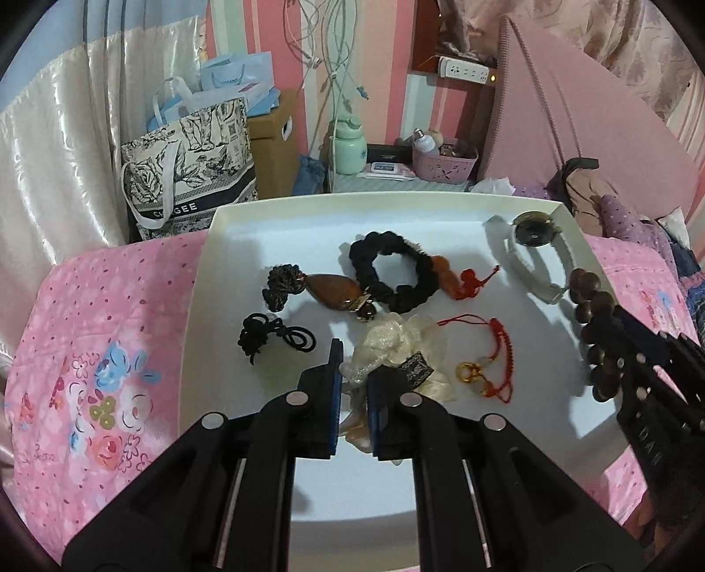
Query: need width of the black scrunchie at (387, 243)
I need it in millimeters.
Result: 64 mm.
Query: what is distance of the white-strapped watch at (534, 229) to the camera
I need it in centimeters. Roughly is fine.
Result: 19 cm.
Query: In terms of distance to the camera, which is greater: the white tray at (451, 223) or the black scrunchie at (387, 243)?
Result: The white tray.
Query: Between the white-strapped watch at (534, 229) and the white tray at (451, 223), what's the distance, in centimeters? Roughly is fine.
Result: 8 cm.
